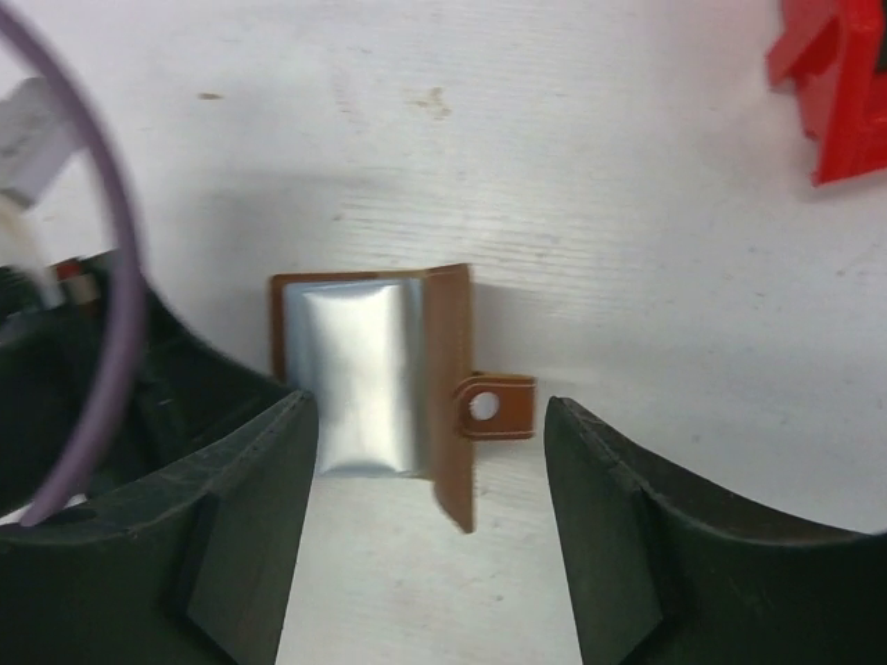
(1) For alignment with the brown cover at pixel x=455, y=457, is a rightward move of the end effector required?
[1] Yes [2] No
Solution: 1
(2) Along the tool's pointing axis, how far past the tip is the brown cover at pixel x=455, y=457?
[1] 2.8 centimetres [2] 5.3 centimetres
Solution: 2
